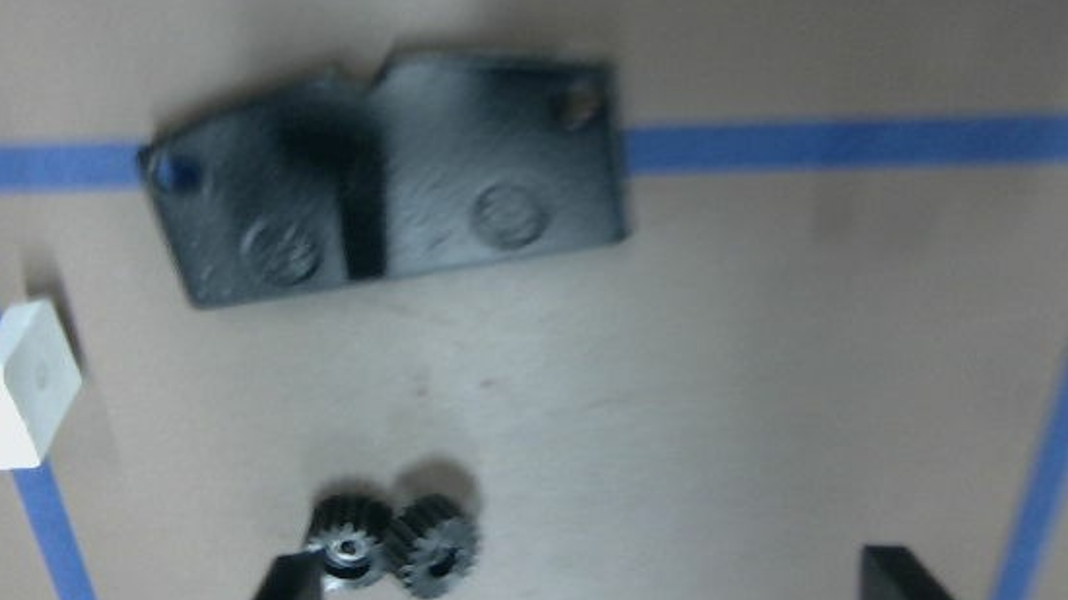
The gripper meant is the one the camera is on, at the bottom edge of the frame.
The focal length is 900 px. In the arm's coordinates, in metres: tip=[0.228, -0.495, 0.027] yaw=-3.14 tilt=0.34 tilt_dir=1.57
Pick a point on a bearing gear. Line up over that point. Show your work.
Bearing gear: at (430, 544)
Going straight down, the gripper lands at: (571, 412)
Gap right in the picture ~ -0.033 m
Gap up in the picture ~ -0.029 m
Picture right, in the arm's axes = (cos(yaw), sin(yaw)) = (cos(-3.14), sin(-3.14)) = (-1.000, -0.002)
Picture up, in the arm's axes = (-sin(yaw), cos(yaw)) = (0.002, -1.000)
Move = gap right * picture right + gap up * picture up = -0.033 * (-1.000, -0.002) + (-0.029) * (0.002, -1.000) = (0.033, 0.029) m
New position = tip + move = (0.228, -0.495) + (0.033, 0.029) = (0.261, -0.466) m
Length of the move = sqrt(0.033**2 + 0.029**2) = 0.044 m
Lined up already (within 0.02 m)? 0.044 >= 0.02, so no
